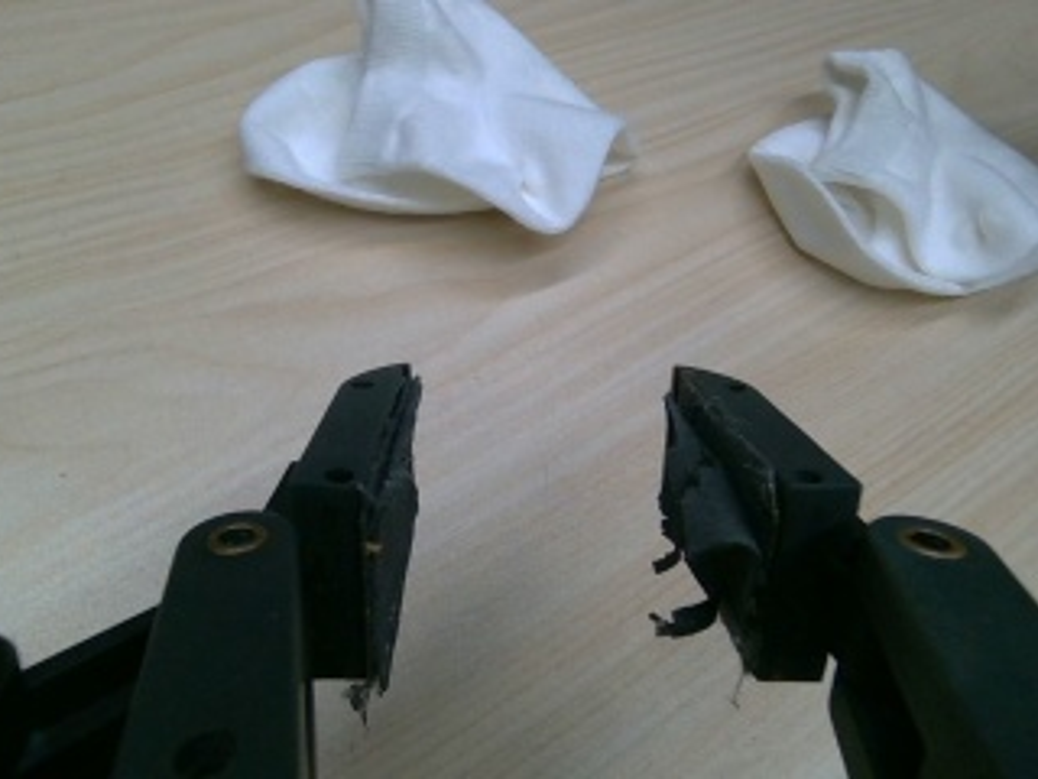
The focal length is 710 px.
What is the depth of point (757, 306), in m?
0.189
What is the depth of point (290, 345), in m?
0.160
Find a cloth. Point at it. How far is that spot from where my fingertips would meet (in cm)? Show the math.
Where the fingertips would meet: at (543, 436), depth ~ 11.4 cm
Cloth: at (916, 202), depth ~ 20.3 cm
Ahead = object depth - fingertip depth = 20.3 - 11.4 = 8.9 cm
Right of the fingertips ~ 11.6 cm
Down from the fingertips ~ -6.2 cm
Total distance = sqrt(ahead**2 + right**2 + down**2) = sqrt(8.9**2 + 11.6**2 + (-6.2)**2) = 15.9 cm
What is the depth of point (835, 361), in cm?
18.2
